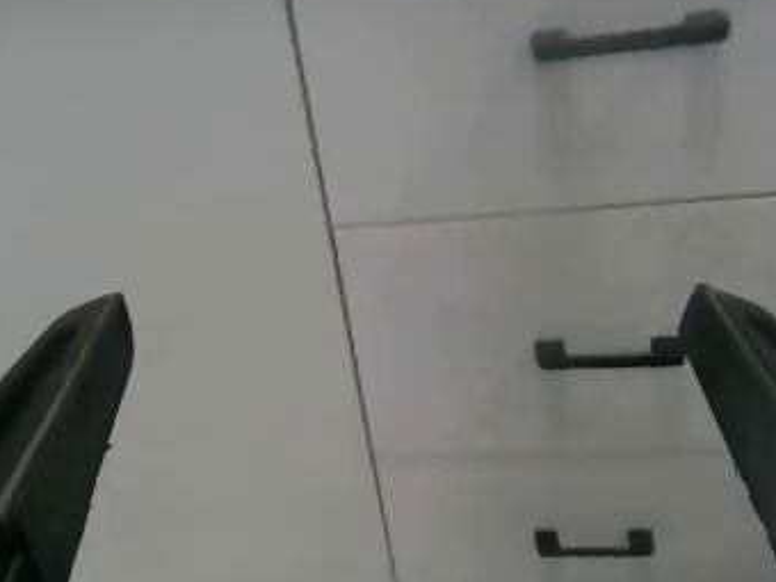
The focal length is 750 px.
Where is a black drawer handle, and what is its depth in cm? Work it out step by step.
Position in the image: (706, 28)
Endpoints: (533, 48), (730, 24)
Span in the image = √((730 − 533)² + (48 − 24)²) = 198 px
Physical span ≈ 11.0 cm
Depth = focal length × physical span / span in the image = 750 × 11.0 / 198 = 41.7 cm
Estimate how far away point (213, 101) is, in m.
0.478
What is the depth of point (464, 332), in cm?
56.7
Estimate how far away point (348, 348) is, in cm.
58.6
